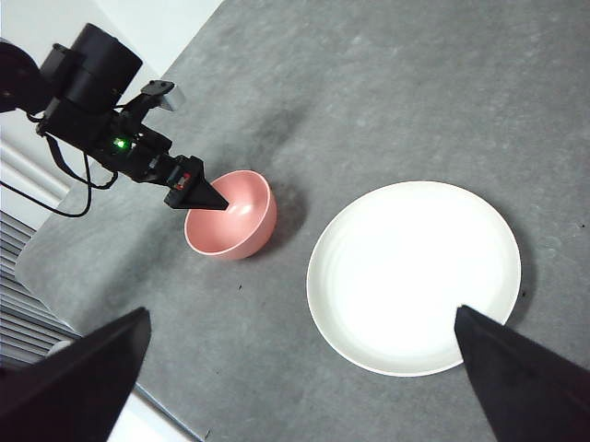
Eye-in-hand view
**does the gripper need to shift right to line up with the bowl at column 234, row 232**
No

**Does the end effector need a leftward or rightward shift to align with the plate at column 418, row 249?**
Right

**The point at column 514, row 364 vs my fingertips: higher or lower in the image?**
Lower

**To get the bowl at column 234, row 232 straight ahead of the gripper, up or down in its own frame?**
Down

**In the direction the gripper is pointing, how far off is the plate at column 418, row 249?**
277 mm

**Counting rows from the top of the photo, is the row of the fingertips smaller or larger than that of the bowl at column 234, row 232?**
Larger

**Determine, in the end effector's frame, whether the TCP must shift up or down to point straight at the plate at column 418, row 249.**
Down

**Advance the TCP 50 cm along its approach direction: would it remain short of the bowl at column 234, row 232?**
No

